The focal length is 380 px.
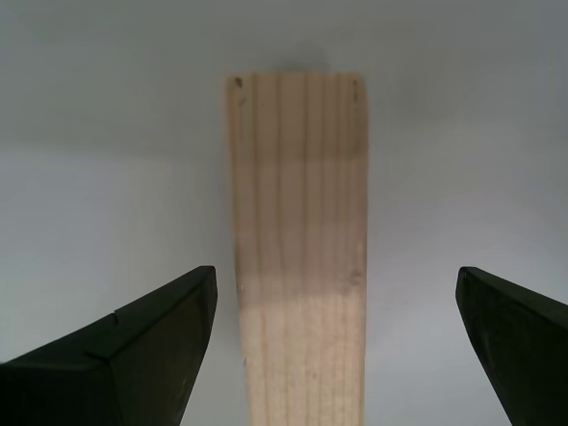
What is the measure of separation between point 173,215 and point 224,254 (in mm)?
27

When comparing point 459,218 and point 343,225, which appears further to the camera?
point 459,218

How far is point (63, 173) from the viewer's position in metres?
0.159

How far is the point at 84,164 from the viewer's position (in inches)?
6.20

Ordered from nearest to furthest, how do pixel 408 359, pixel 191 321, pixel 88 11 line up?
pixel 191 321, pixel 88 11, pixel 408 359

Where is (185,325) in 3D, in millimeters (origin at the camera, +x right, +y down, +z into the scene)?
(-22, 25, 85)

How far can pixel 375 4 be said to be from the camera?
0.461 feet

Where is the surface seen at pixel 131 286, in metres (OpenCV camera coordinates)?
(-0.067, 0.033, 0.170)

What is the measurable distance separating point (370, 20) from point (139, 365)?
13.7 cm

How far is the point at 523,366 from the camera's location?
77 millimetres

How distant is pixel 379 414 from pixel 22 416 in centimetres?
17.9

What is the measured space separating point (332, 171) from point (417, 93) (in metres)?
0.074

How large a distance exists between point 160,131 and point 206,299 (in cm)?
8.4

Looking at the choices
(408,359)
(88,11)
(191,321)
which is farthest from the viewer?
(408,359)

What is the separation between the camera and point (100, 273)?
16.8 cm

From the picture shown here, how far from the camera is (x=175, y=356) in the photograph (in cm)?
8.0

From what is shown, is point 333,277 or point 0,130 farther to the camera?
point 0,130

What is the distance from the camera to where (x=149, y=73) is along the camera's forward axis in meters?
0.149

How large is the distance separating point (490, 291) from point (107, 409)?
0.082m

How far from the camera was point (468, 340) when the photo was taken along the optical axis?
17.4 cm

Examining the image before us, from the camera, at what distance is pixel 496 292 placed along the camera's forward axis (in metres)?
0.085

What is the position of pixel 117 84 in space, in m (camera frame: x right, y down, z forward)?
(-0.064, -0.050, 0.150)

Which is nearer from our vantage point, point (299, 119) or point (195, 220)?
point (299, 119)
